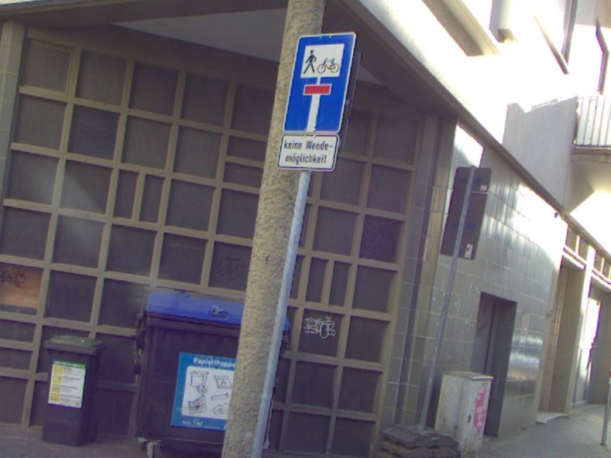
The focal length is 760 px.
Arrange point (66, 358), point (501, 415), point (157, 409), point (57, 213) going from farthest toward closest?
point (501, 415)
point (57, 213)
point (66, 358)
point (157, 409)

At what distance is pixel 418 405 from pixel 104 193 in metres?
3.78

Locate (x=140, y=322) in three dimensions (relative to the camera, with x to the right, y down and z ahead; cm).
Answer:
(-152, 83, 690)

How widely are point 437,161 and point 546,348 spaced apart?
21.1 ft

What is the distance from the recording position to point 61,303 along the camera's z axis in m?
7.01

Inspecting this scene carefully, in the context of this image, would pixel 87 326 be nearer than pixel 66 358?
No

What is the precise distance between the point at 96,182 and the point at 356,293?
9.16ft

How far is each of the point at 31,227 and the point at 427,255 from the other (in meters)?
3.98

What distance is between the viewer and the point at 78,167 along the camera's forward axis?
712cm

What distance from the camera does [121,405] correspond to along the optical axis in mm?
7060

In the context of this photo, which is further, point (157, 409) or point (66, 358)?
point (66, 358)

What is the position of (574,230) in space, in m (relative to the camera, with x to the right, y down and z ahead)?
(4.94, 0.07, 14.69)

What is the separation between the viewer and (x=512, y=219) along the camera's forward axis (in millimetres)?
10373

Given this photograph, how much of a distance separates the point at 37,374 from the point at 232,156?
273cm

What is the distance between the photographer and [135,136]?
725cm

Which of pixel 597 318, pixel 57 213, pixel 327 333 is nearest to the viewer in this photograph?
pixel 57 213

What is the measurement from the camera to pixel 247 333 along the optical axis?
6169 millimetres

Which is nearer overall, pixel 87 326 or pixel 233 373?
pixel 233 373

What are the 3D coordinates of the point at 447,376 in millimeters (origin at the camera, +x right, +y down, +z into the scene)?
(1505, 1514, 8170)

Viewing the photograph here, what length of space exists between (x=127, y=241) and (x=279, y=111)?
104 inches

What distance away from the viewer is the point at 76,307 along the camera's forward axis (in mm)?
7051

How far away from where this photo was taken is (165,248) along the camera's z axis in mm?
7278

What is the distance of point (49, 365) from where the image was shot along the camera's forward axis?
6961 millimetres
